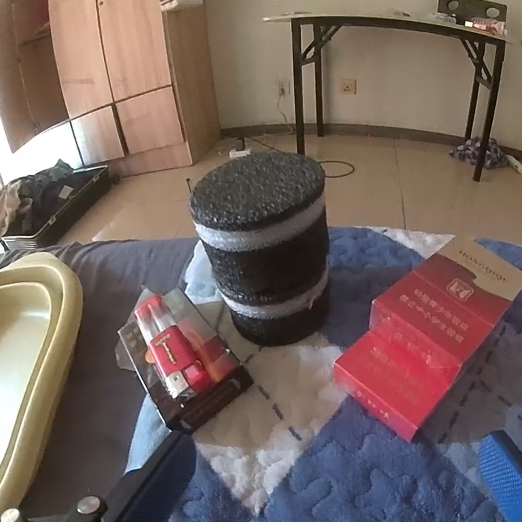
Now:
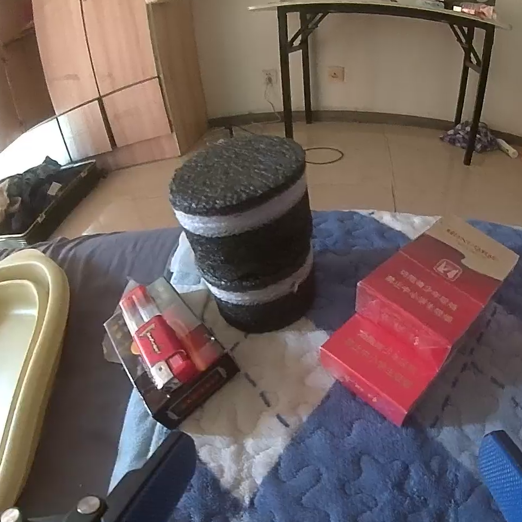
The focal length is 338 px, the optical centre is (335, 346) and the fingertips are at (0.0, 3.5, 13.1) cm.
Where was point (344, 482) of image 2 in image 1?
[354, 495]
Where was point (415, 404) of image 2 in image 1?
[425, 420]
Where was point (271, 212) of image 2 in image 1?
[290, 229]
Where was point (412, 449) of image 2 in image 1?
[421, 464]
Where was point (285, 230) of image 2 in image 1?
[303, 247]
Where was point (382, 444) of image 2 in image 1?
[392, 459]
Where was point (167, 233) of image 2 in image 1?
[181, 244]
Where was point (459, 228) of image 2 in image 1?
[471, 249]
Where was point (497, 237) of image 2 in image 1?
[506, 256]
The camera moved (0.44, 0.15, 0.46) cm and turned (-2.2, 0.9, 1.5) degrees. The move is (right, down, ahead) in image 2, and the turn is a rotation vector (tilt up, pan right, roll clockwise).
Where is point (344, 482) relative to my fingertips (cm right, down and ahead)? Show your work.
In image 1: (354, 495)
Lens distortion: too large to triangulate
Depth ≈ 16.3 cm
Right of the camera ≈ 0.5 cm
Down from the camera ≈ 7.0 cm
From the fingertips = (right, down, depth) − fingertips = (0.5, 7.0, 16.3) − (0.0, 3.5, 13.1) = (0.5, 3.5, 3.2) cm
Between the fingers? no
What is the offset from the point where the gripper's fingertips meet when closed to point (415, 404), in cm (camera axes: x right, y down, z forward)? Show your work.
In image 1: (425, 420)
Lens distortion: small
With the camera's turn undone = (425, 420) rotated by (2.2, -0.9, -1.5) degrees = (420, 404)
Parallax in x = 420 − 415 = 5 px, too small to triangulate
Depth ≈ 16.5 cm
Right of the camera = (x − centre x) × depth ÷ focal length = (415 − 335) × 16.5 ÷ 338 = 3.9 cm
Down from the camera = (y − centre y) × depth ÷ focal length = (404 − 346) × 16.5 ÷ 338 = 2.8 cm
From the fingertips = (right, down, depth) − fingertips = (3.9, 2.8, 16.5) − (0.0, 3.5, 13.1) = (3.9, -0.7, 3.4) cm
Between the fingers? no
